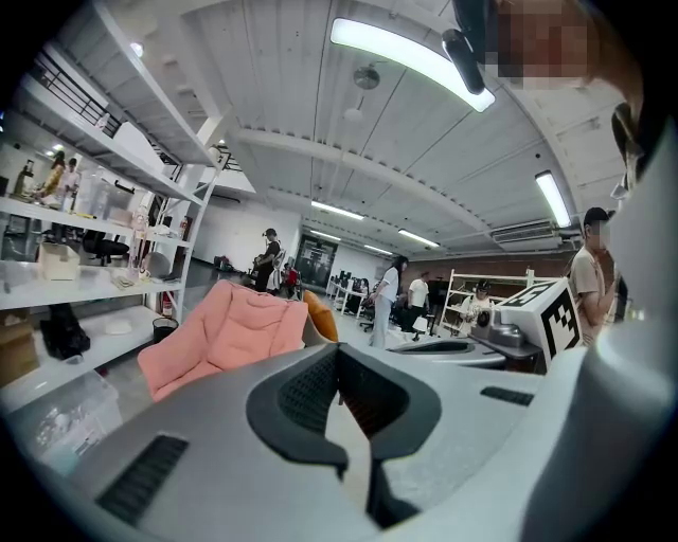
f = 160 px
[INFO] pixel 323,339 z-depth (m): 1.09
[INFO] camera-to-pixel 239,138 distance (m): 1.84
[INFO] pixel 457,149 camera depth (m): 1.40
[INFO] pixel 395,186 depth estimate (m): 2.61
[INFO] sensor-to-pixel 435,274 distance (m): 4.60
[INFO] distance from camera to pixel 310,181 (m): 3.22
